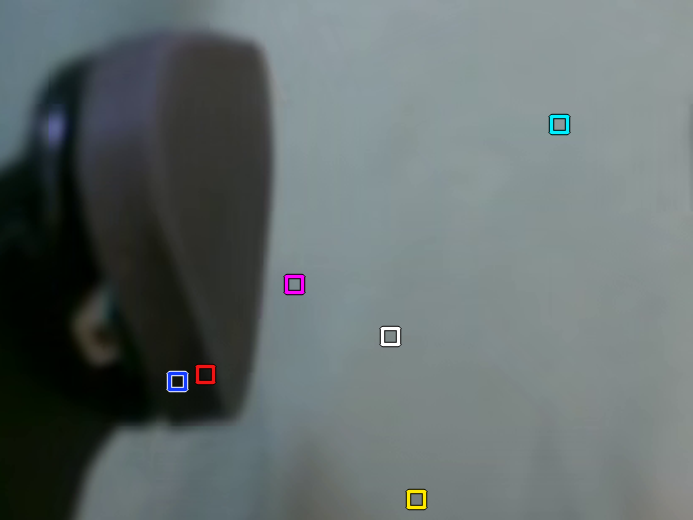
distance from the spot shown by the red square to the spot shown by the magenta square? My estimate is 10.7 centimetres.
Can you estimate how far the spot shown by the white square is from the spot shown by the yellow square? approx 3.4 centimetres
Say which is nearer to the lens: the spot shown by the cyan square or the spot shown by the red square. The spot shown by the red square.
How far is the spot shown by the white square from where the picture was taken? About 19.6 centimetres.
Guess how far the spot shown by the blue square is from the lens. About 9.1 centimetres from the camera.
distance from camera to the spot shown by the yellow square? The spot shown by the yellow square sits about 19.6 centimetres away.
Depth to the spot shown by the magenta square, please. I'd estimate 19.7 centimetres.
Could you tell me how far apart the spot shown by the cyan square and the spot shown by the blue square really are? About 12.9 centimetres.
